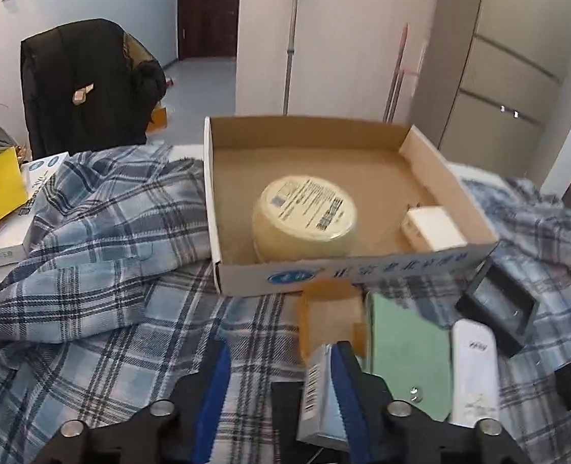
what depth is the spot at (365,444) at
6.1cm

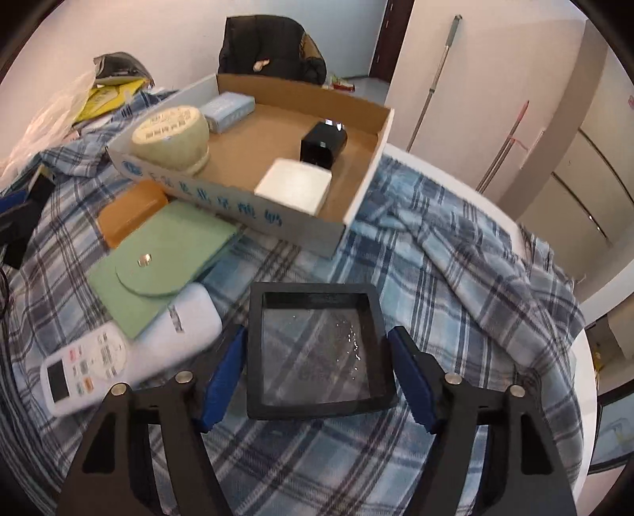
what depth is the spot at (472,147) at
108.6cm

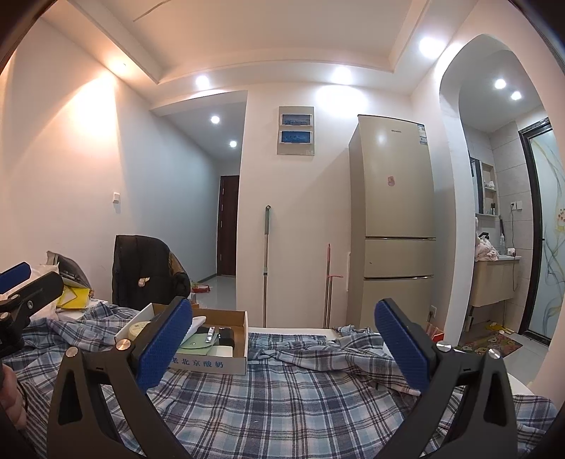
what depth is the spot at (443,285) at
130.8cm

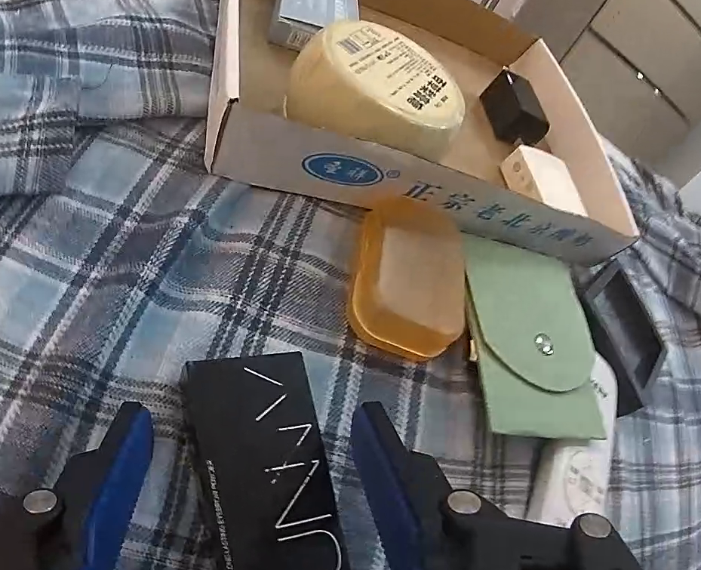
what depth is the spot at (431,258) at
17.2cm

